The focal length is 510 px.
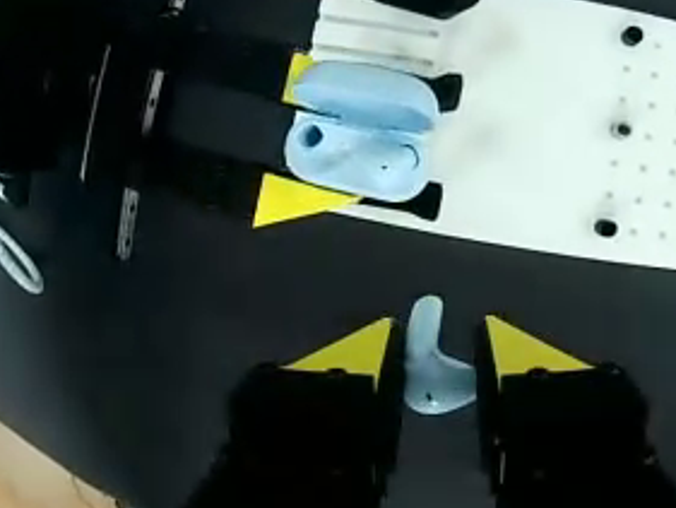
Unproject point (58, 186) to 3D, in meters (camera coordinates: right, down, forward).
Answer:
(-0.236, -0.041, 0.378)

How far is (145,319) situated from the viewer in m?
0.37

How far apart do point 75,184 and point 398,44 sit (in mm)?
276

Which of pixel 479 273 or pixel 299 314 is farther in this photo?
pixel 299 314

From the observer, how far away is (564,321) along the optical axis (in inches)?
11.61

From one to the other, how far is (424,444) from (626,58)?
0.28 metres

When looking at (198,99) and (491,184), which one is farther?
(198,99)

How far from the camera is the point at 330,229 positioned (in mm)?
322

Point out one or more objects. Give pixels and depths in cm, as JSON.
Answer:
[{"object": "open case", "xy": [359, 128], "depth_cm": 16.4}]

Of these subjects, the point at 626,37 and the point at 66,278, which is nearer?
the point at 626,37

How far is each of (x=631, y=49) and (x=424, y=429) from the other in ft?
0.93

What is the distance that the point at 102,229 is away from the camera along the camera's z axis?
371mm

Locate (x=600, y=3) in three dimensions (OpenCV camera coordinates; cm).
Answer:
(16.1, -15.4, 25.8)

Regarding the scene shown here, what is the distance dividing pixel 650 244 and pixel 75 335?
0.44m

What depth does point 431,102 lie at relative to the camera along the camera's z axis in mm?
151

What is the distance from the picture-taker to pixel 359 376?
8.9 centimetres

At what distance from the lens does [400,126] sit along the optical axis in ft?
0.52

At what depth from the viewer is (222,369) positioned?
0.36 meters
